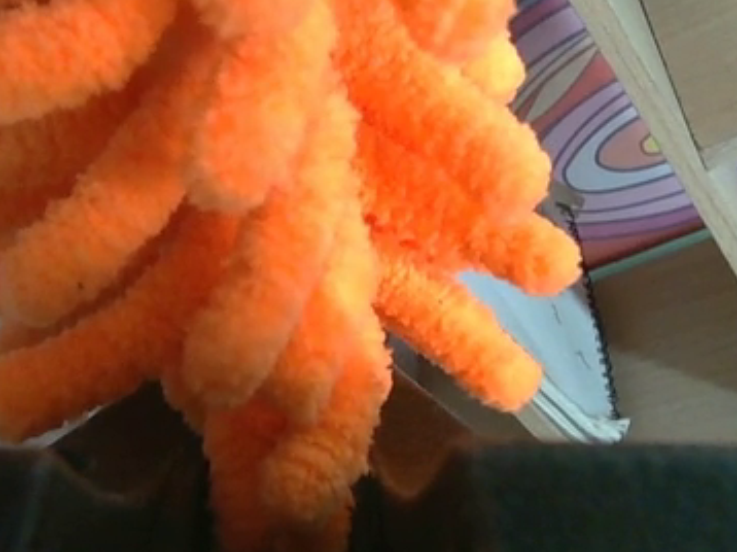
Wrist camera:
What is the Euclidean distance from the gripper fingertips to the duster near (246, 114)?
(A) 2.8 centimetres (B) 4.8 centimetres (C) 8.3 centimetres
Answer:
C
